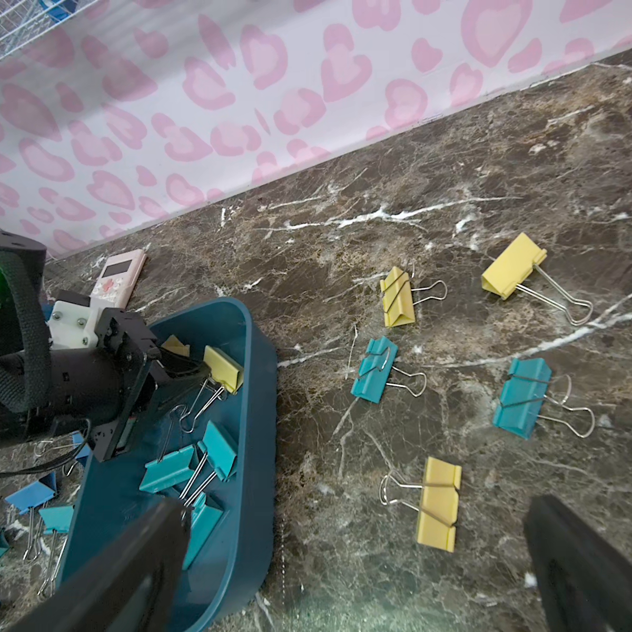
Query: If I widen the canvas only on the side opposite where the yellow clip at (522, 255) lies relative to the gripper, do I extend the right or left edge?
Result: left
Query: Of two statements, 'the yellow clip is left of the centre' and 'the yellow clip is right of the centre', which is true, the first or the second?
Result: the second
